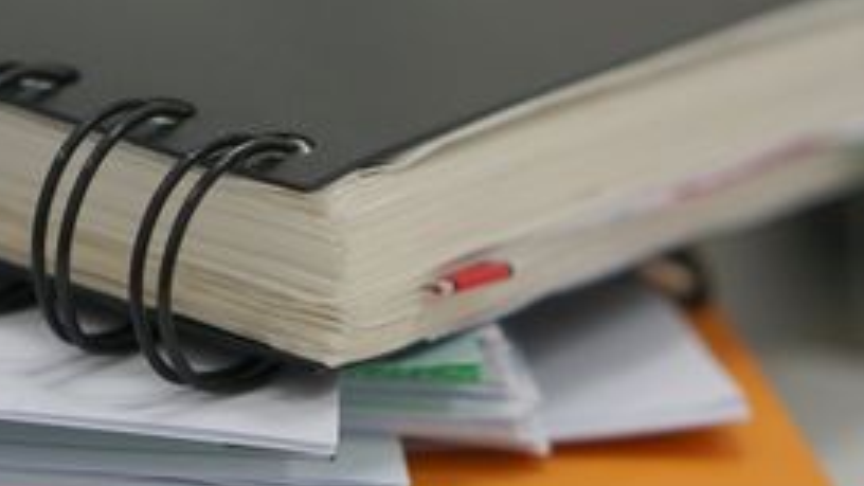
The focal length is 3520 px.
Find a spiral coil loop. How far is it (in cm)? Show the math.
Position in the image: (163, 309)
Edges: (169, 379), (223, 135)
Span in pixels = √((223 - 169)² + (379 - 135)²) = 250 px
Physical span ≈ 2.4 cm
Depth = focal length × physical span / span in pixels = 3520 × 2.4 / 250 = 33.8 cm
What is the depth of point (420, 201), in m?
0.345
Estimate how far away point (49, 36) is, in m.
0.373
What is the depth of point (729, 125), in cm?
38.9
